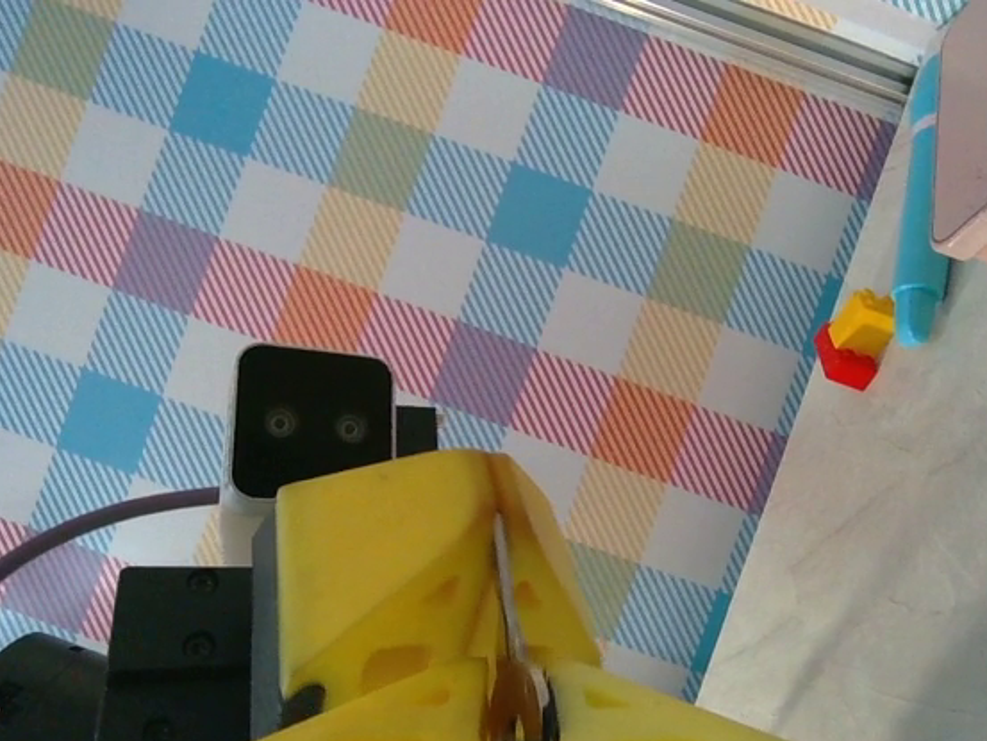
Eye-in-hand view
Measured from the camera, the key at pixel <504, 590> is 96 millimetres away.
Relative to the jaws, the side-to-side position of the key at pixel <504, 590> is 2 millimetres to the left.
To line up on the key at pixel <504, 590>, the camera view shows the gripper should go up.
